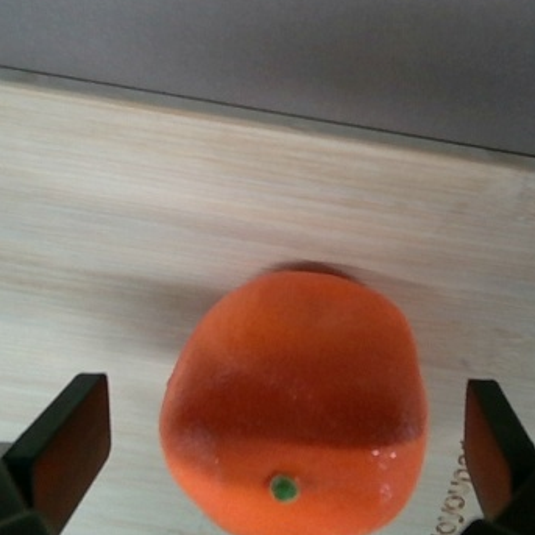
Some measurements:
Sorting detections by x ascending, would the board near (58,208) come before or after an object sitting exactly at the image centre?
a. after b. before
b

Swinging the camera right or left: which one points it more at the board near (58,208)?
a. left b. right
a

